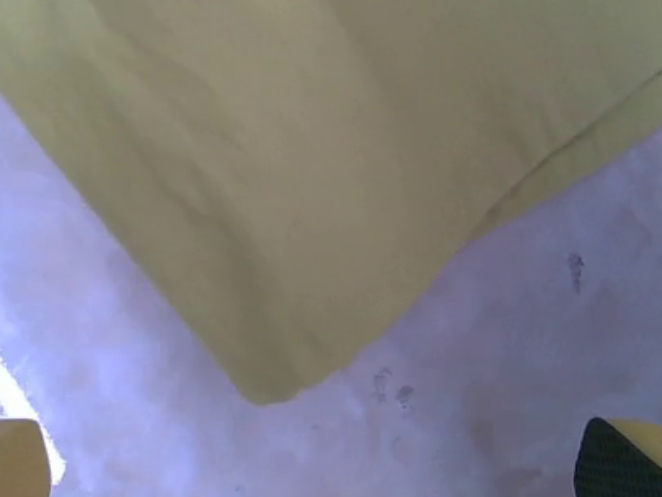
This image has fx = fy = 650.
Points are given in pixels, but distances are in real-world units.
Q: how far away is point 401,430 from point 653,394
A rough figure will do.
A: 0.10 m.
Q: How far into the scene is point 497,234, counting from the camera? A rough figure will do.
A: 0.21 m.
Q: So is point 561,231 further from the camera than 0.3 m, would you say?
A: No.
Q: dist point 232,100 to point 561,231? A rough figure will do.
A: 0.11 m.
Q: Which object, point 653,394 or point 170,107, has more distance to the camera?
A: Point 653,394.
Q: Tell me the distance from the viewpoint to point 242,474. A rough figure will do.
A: 0.20 m.
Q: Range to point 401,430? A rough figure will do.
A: 0.21 m.
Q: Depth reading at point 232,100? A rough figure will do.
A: 0.17 m.
